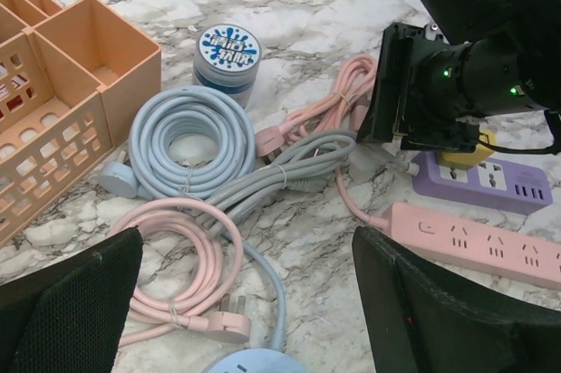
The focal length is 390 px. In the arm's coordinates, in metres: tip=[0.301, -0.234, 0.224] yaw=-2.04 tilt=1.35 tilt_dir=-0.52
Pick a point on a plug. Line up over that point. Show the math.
Plug: at (229, 326)
Spot straight below the gripper: (201, 315)
Offset right in the image: about 0.021 m
Offset up in the image: about -0.010 m
Image right, in the arm's axes = (cos(yaw), sin(yaw)) = (cos(-2.04), sin(-2.04)) = (-0.452, -0.892)
Image up, in the arm's axes = (-sin(yaw), cos(yaw)) = (0.892, -0.452)
Move = offset right * image right + offset up * image up = 0.021 * (-0.452, -0.892) + (-0.010) * (0.892, -0.452) = (-0.018, -0.014) m
New position = tip + move = (0.301, -0.234) + (-0.018, -0.014) = (0.283, -0.248) m
Length of the move = sqrt((-0.018)^2 + (-0.014)^2) = 0.023 m
Already lined up (within 0.02 m)? 0.023 >= 0.02, so no
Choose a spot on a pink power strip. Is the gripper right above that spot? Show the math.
Pink power strip: at (456, 241)
Spot straight below the gripper: (201, 315)
Offset right in the image: about 0.246 m
Offset up in the image: about 0.078 m
Image right, in the arm's axes = (cos(yaw), sin(yaw)) = (cos(-2.04), sin(-2.04)) = (-0.452, -0.892)
Image up, in the arm's axes = (-sin(yaw), cos(yaw)) = (0.892, -0.452)
Move = offset right * image right + offset up * image up = 0.246 * (-0.452, -0.892) + 0.078 * (0.892, -0.452) = (-0.042, -0.255) m
New position = tip + move = (0.301, -0.234) + (-0.042, -0.255) = (0.259, -0.489) m
Length of the move = sqrt((-0.042)^2 + (-0.255)^2) = 0.258 m
Lined up (within 0.02 m)? 0.258 >= 0.02, so no
